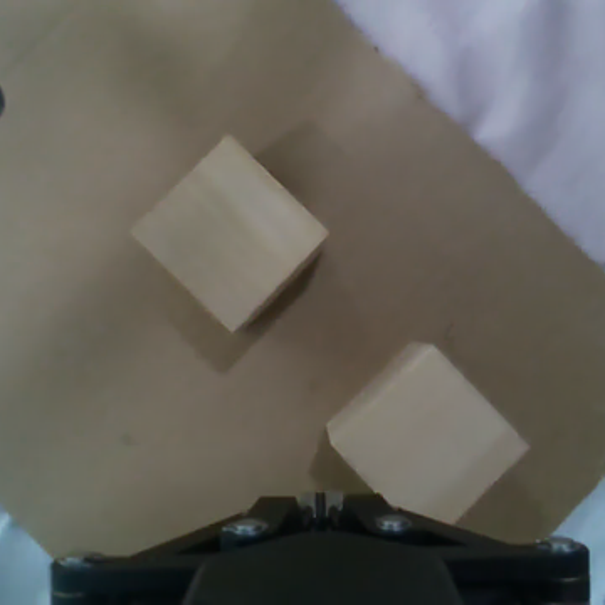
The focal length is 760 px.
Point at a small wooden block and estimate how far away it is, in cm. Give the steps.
Pixel: (231, 232)
Edge pixels: (180, 183), (283, 286)
Size in pixels = √((283 - 180)² + (286 - 183)²) = 146 px
Actual size ≈ 6.2 cm
Depth = focal length · actual size / size in pixels = 760 · 6.2 / 146 = 32.3 cm
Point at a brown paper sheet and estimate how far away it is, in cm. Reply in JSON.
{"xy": [130, 419], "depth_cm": 37.4}
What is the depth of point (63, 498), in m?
0.37
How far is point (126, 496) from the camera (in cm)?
37.3
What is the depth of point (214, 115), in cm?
38.2
